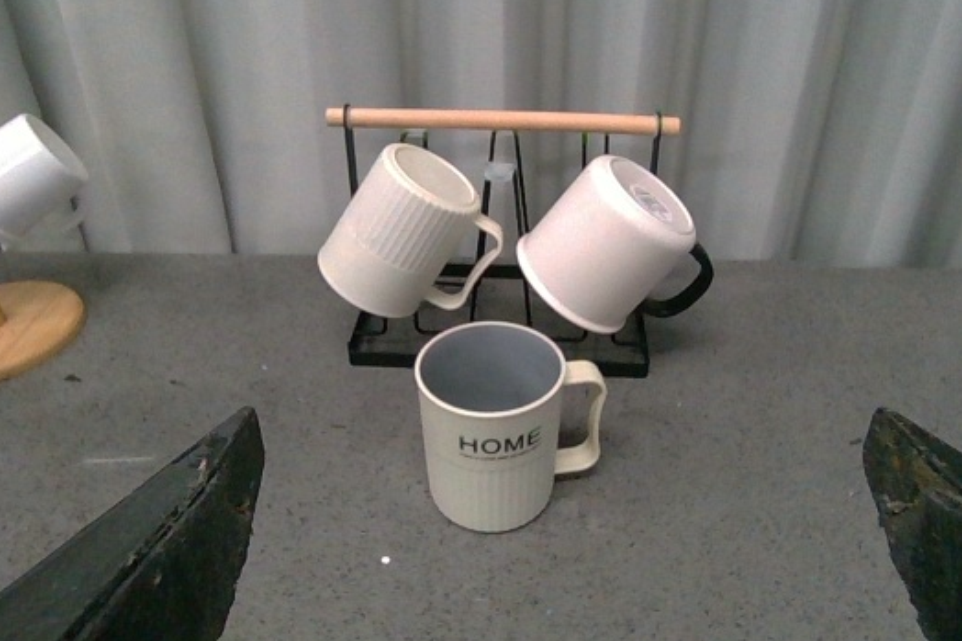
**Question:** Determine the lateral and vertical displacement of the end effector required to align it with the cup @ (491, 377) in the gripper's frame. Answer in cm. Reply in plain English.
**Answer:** In the tool frame, pointing the fingers straight at the cup @ (491, 377) calls for a shift of 0.8 cm to the left and 22.3 cm down.

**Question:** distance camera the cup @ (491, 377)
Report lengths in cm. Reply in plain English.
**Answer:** The cup @ (491, 377) is at a depth of 45.9 cm.

